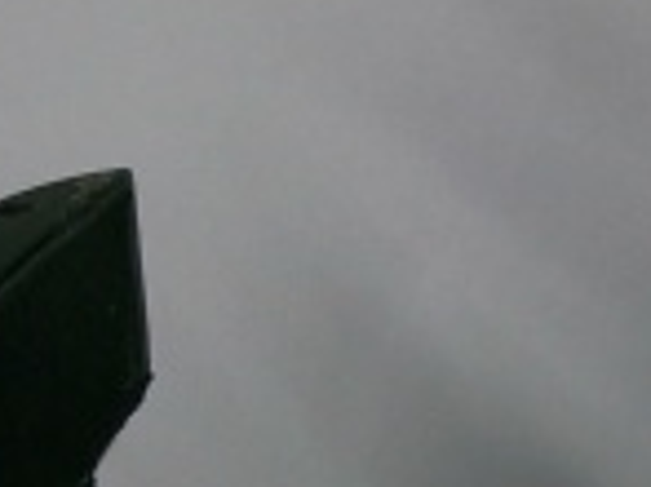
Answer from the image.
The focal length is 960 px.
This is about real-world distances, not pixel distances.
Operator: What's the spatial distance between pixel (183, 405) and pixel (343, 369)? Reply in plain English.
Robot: Straight line: 2.3 centimeters.
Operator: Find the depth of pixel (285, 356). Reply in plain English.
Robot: Around 14.2 centimeters.
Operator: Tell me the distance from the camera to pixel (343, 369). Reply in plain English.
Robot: About 13.9 centimeters from the camera.
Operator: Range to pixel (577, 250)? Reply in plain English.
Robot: 13.7 centimeters from the camera.
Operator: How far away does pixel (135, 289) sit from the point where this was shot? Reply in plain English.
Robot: About 9.1 centimeters.
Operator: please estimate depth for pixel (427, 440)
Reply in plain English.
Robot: Estimated at 13.3 centimeters.
